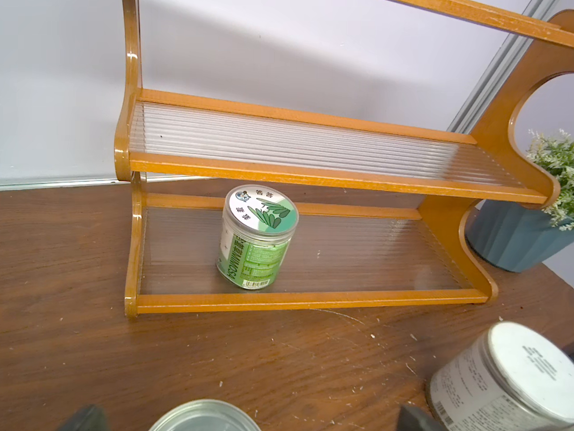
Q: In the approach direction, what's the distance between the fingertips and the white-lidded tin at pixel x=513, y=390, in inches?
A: 4.2 in
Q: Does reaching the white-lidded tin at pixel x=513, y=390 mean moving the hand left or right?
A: right
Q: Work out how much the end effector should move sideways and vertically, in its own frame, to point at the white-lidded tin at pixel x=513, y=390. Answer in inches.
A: 8.7 in to the right; 5.0 in down
